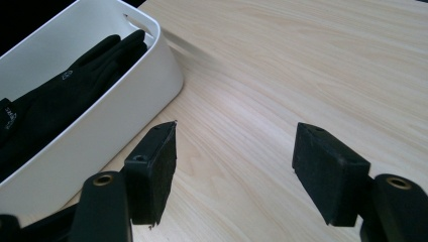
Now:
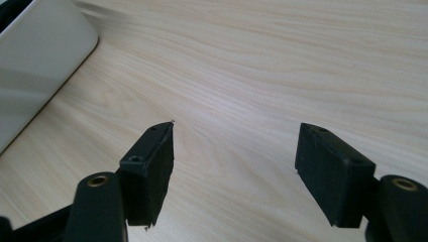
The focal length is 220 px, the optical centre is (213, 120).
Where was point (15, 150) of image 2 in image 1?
hidden
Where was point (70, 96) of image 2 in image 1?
hidden
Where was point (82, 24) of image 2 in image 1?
[175, 72]
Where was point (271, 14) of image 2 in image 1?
[403, 111]
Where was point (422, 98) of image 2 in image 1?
out of view
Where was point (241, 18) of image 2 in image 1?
[363, 106]
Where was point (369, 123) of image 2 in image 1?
out of view
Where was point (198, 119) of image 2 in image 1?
[308, 232]
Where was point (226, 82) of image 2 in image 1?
hidden
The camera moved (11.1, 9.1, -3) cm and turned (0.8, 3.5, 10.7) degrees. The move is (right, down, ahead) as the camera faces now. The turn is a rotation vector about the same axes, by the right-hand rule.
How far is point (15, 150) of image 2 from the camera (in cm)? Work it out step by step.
Match in image 1: hidden, so can't triangulate
Depth by eye ≈ 29.7 cm
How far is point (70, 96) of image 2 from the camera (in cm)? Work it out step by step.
Match in image 1: hidden, so can't triangulate
Depth by eye ≈ 31.5 cm
